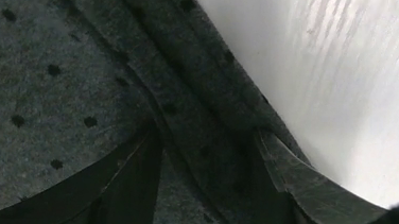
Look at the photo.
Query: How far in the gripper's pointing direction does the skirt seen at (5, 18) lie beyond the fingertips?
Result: Roughly 1.4 cm ahead of the tips.
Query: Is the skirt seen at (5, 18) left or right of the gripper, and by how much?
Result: My estimate is 6.0 cm to the left.
